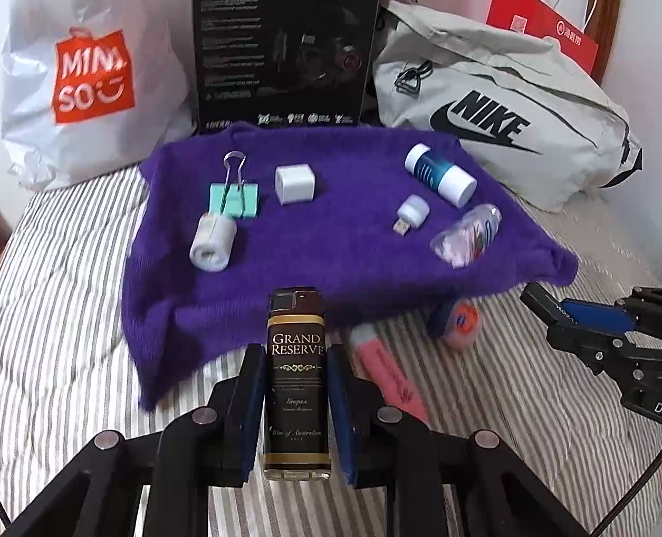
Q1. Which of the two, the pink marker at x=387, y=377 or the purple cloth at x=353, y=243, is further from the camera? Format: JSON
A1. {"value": "purple cloth"}

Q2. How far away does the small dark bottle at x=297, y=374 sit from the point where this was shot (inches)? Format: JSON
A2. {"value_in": 4.4}

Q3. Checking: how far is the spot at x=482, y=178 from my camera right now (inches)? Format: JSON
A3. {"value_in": 12.5}

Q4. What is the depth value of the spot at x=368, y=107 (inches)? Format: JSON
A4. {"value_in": 17.0}

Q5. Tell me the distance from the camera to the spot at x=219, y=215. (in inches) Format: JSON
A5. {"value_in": 8.7}

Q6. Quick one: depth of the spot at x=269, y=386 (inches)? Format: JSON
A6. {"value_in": 4.2}

